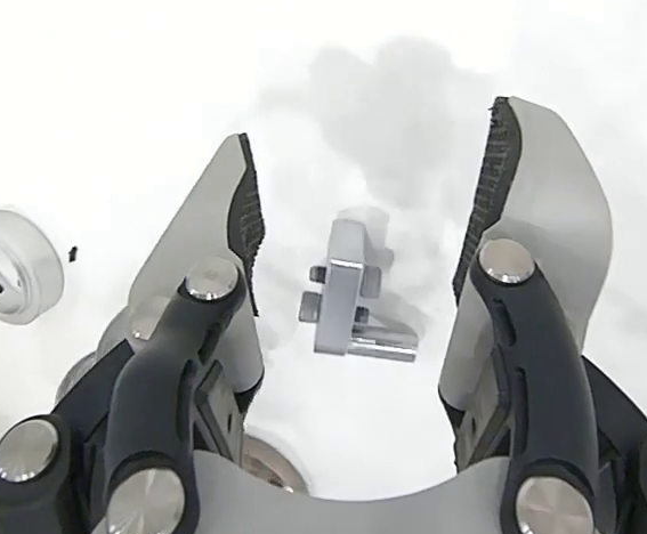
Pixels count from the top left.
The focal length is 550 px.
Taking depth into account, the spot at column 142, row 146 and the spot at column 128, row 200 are 2.5 centimetres apart.
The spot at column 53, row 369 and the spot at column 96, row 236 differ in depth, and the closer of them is the spot at column 96, row 236.
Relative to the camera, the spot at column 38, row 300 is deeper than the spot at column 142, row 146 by 5.0 centimetres.
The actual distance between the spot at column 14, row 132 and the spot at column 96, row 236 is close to 5.2 centimetres.
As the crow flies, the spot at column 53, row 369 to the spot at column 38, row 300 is 4.8 centimetres.
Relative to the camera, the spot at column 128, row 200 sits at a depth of 21.5 centimetres.
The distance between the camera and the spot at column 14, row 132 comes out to 22.0 centimetres.
